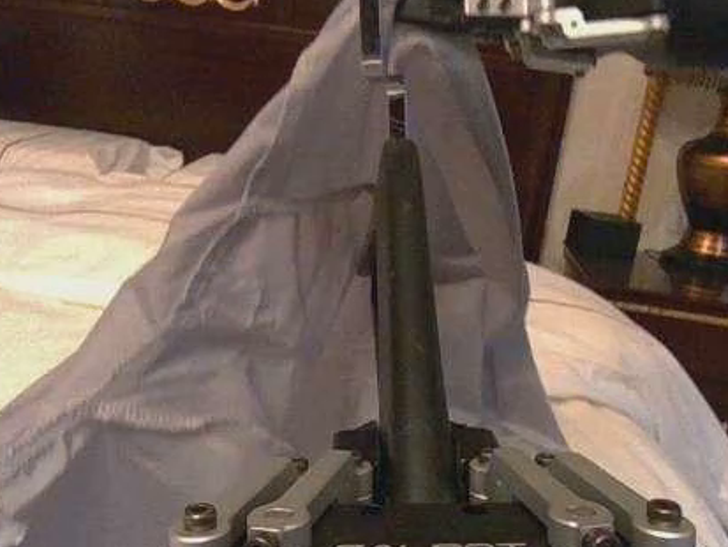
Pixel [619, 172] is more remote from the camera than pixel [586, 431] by 1.12 metres.
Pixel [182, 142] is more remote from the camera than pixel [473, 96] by 1.54 metres.
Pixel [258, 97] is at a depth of 1.79 metres.
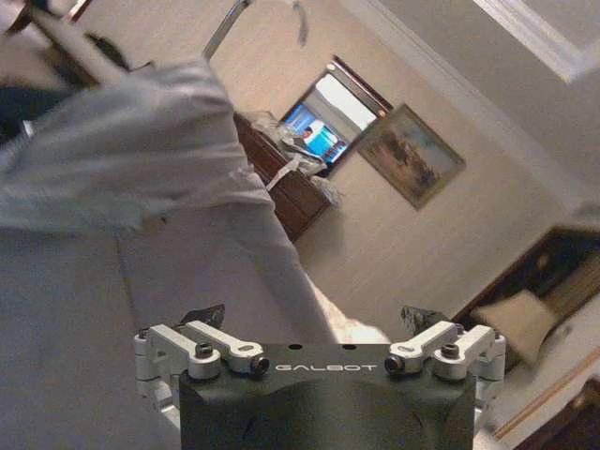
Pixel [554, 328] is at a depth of 2.29 metres.
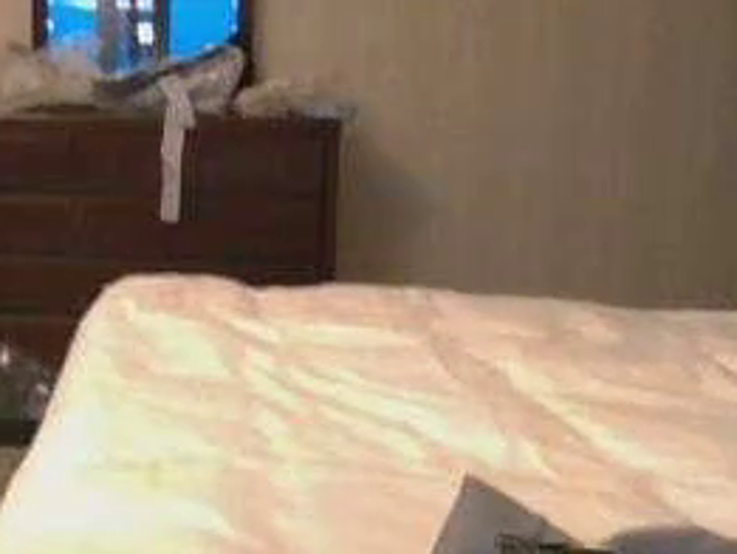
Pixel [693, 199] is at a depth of 4.00 metres.
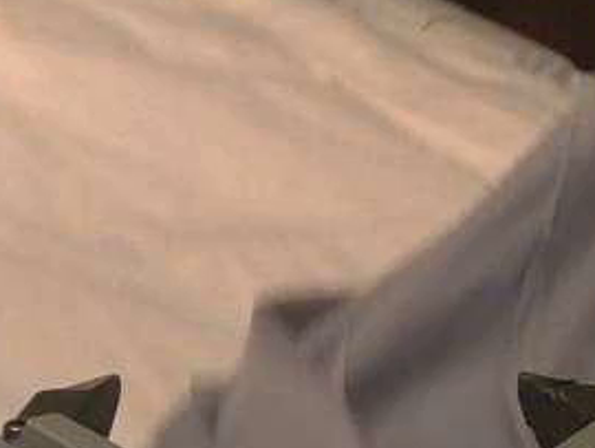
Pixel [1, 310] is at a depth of 0.38 metres.
